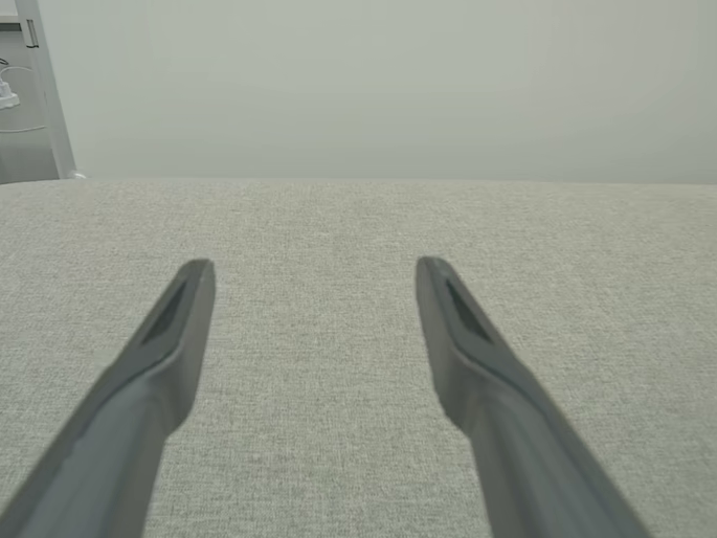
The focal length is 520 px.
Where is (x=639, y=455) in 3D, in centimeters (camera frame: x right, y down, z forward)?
(12.8, 8.6, 25.3)

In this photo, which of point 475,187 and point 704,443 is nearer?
point 704,443

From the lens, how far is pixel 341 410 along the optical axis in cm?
25.5

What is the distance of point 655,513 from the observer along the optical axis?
0.763ft

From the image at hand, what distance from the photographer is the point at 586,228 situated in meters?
0.417

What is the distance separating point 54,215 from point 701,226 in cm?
52.6

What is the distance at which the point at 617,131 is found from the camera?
2.335 feet

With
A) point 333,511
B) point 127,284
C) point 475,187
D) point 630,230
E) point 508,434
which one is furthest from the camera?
point 475,187

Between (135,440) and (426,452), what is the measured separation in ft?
0.646

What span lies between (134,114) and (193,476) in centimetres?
58.1

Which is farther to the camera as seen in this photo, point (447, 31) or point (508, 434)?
point (447, 31)

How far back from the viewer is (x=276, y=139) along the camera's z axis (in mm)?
690

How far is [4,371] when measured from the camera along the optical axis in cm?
25.3

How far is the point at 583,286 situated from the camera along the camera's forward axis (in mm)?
350

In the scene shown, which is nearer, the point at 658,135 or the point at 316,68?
the point at 316,68

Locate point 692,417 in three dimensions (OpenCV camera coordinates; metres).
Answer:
(0.164, 0.073, 0.272)

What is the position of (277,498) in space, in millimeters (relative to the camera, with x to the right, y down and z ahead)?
(-35, 98, 218)

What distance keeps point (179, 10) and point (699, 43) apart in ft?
2.093

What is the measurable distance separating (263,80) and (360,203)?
0.307 meters

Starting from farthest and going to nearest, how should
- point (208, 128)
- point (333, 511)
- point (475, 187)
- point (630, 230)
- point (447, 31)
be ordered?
point (208, 128), point (447, 31), point (475, 187), point (630, 230), point (333, 511)

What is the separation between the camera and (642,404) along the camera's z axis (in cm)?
27.6

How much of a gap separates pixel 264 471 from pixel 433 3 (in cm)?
56.4

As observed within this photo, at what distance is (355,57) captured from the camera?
2.062ft
